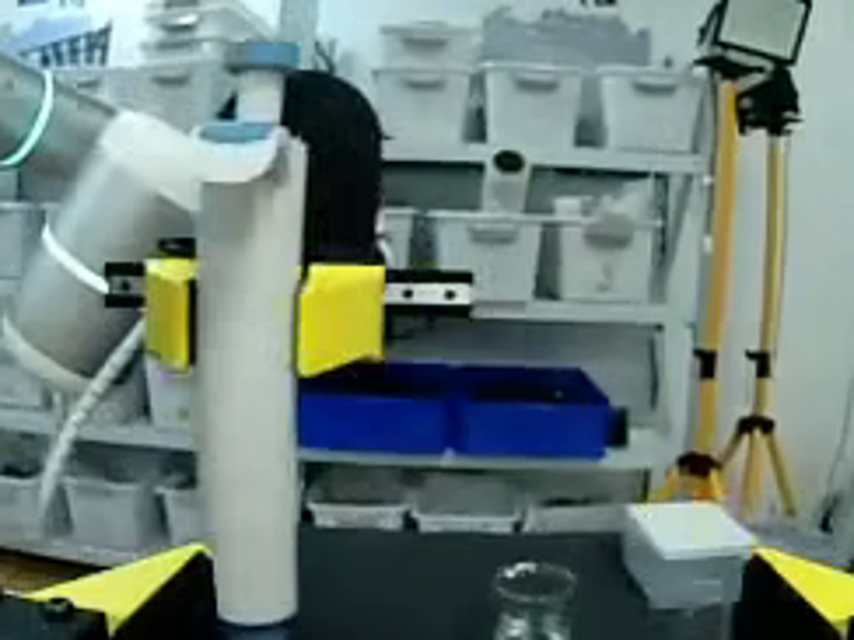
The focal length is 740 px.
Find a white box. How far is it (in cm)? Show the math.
Pixel: (488, 243)
Endpoints: (435, 255), (537, 255)
Size in pixels = 537 − 435 = 102 px
Real size ≈ 26.2 cm
Distance = focal length × real size / size in pixels = 740 × 26.2 / 102 = 190.1 cm
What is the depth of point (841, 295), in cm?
255.2
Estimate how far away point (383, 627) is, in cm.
60.8
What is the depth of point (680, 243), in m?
2.403
